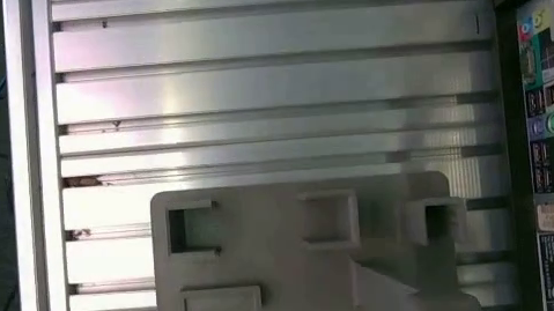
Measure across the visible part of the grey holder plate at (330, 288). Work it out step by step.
Real span ≈ 22.2 cm
Edges: (158, 309), (464, 290)
Span in pixels = sqrt((464 - 158)^2 + (309 - 290)^2) = 307 px
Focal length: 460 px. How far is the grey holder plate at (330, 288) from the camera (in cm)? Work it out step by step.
Distance from the camera = focal length * real span / span in pixels = 460 * 22.2 / 307 = 33.3 cm
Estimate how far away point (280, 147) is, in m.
0.338
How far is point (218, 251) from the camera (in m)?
0.328
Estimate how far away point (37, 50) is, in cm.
34.2
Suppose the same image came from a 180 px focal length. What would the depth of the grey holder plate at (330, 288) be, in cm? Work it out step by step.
Distance from the camera = focal length * real span / span in pixels = 180 * 22.2 / 307 = 13.0 cm
